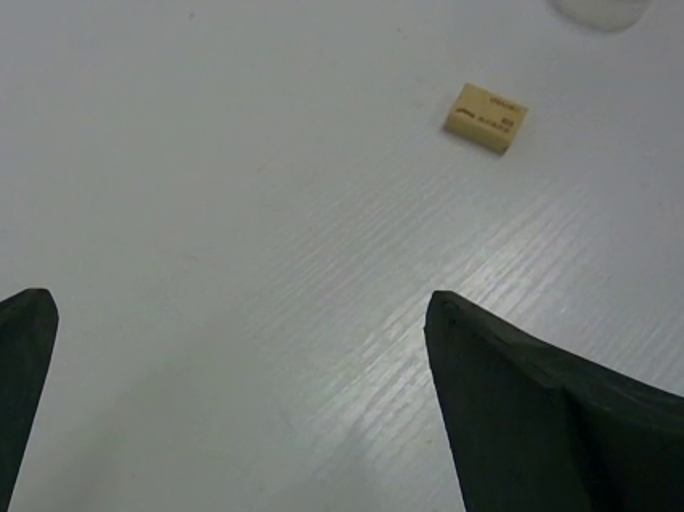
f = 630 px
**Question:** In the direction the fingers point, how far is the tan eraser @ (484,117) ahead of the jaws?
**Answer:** 6 in

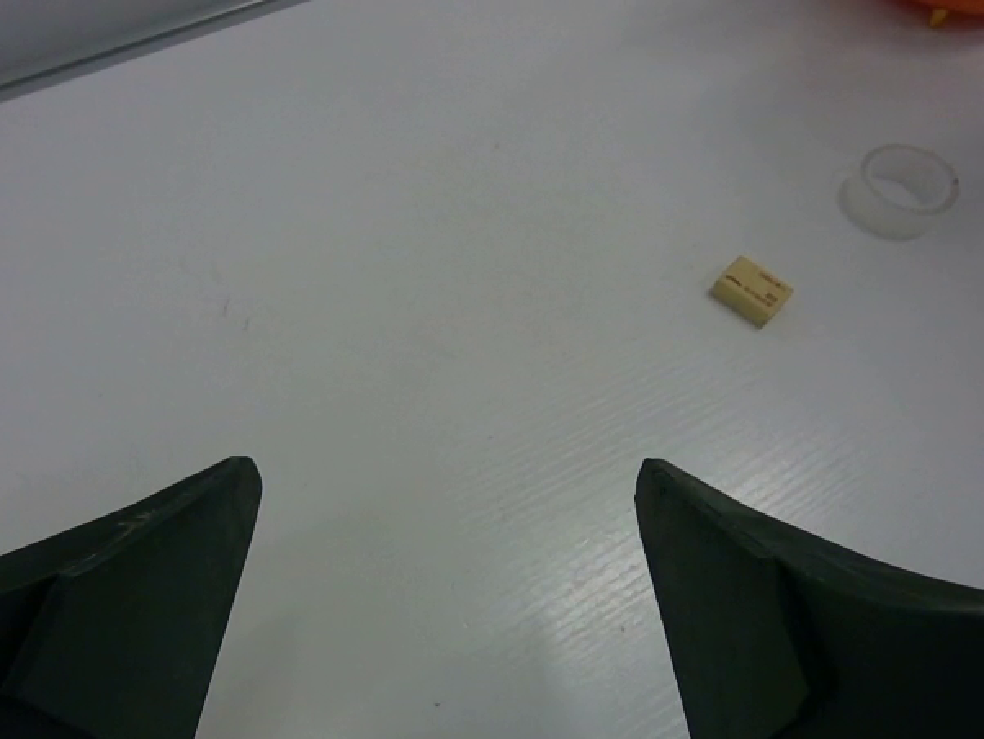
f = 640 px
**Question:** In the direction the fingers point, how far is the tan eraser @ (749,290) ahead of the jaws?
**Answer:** 6 in

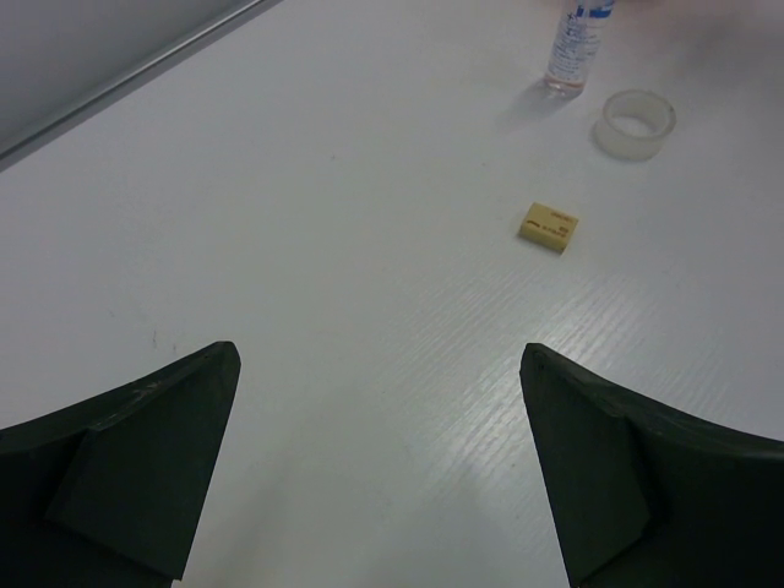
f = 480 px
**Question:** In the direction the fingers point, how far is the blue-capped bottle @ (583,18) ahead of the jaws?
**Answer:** 10 in

